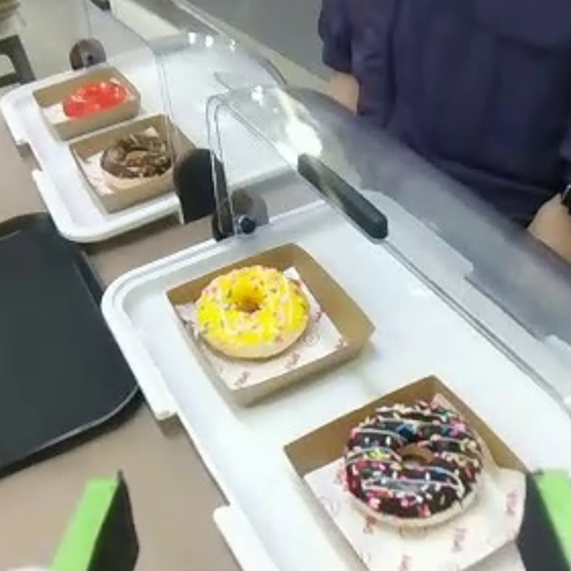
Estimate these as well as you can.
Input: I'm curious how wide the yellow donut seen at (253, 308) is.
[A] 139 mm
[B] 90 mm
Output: [B]
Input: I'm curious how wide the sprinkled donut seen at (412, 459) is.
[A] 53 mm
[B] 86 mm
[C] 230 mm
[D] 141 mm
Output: [B]
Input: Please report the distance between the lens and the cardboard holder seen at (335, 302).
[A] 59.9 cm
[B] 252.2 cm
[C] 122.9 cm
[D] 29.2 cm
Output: [A]
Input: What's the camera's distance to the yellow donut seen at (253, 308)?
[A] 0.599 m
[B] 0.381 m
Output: [A]
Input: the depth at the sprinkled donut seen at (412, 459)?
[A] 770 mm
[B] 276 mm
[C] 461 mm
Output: [C]
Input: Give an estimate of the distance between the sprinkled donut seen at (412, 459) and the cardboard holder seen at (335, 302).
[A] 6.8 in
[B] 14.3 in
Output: [A]
